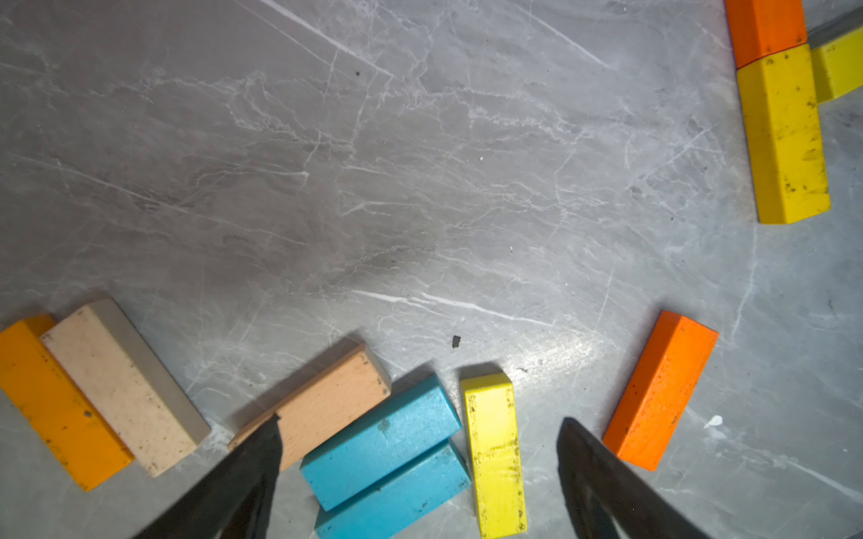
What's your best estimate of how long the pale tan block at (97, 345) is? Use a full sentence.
The overall length of the pale tan block at (97, 345) works out to 8.8 centimeters.
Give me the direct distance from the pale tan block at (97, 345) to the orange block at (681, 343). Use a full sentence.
The pale tan block at (97, 345) and the orange block at (681, 343) are 32.1 centimeters apart.
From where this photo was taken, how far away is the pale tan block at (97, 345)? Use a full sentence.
Measured from the camera, the pale tan block at (97, 345) is 15.3 centimeters away.
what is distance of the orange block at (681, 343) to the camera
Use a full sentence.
Looking through the camera, the orange block at (681, 343) is about 18.0 centimeters away.
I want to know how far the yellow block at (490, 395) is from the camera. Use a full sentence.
The range from the camera to the yellow block at (490, 395) is 17.2 centimeters.
